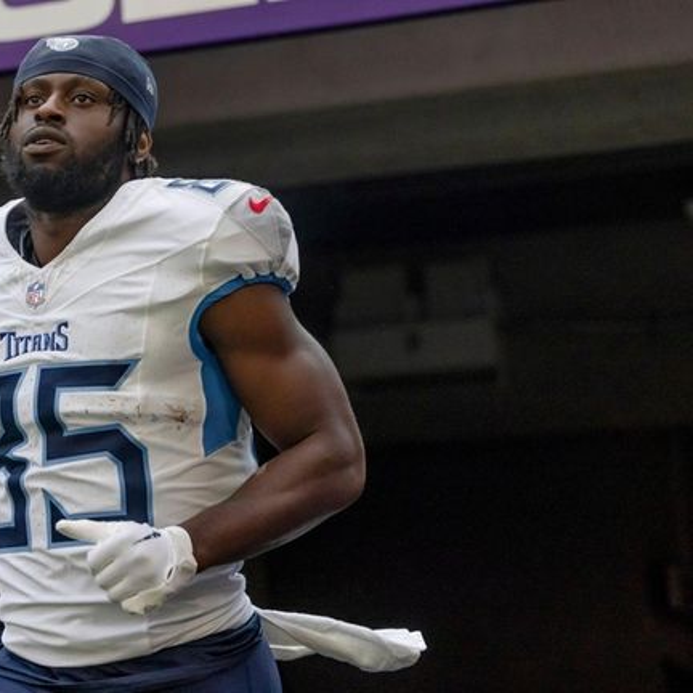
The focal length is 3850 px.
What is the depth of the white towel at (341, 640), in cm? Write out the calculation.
Opposite edges: (261, 627), (427, 649)
Physical size ≈ 22.8 cm
Apparent size = √((427 - 261)² + (649 - 627)²) = 167 px
Depth = focal length · physical size / apparent size = 3850 · 22.8 / 167 = 525.6 cm
